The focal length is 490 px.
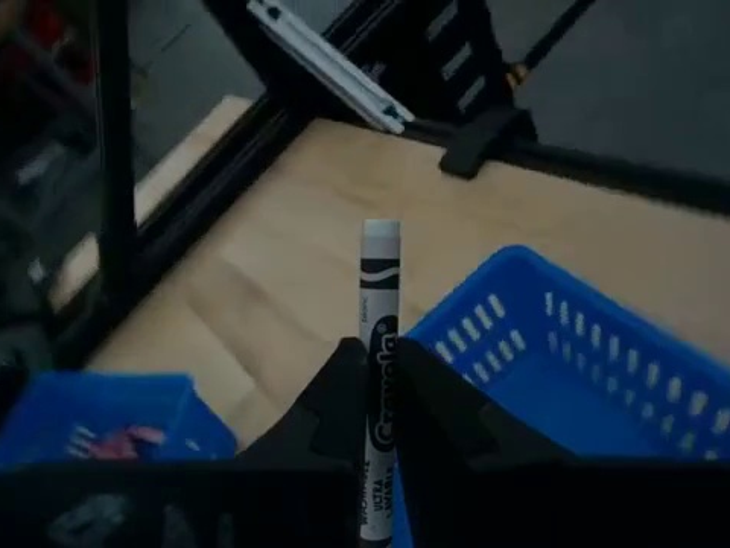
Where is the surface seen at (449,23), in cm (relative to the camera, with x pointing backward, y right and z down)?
(-47.6, 8.0, -23.9)

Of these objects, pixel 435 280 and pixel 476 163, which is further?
pixel 476 163

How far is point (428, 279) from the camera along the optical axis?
10.84 inches

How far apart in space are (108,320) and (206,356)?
0.120 meters

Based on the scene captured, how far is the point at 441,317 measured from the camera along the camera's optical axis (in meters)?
0.195

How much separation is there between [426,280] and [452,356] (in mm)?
72

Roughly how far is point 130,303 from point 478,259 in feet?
0.933

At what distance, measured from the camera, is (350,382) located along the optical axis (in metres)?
0.081

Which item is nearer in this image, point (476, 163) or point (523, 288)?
point (523, 288)

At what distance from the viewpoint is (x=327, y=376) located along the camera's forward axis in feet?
0.273

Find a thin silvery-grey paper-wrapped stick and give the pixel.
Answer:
(377,382)

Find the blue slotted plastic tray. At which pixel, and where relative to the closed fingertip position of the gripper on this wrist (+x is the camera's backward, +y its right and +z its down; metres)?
[606, 373], offset (-0.078, 0.086, 0.017)

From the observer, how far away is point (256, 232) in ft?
1.254

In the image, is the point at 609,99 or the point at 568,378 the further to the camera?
the point at 609,99

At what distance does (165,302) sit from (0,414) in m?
0.151

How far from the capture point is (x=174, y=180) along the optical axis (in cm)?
48.3

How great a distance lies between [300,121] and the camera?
0.431 metres

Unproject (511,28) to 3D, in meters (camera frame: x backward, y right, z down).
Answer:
(-1.736, 0.505, -0.849)

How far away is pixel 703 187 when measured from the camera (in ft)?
0.749
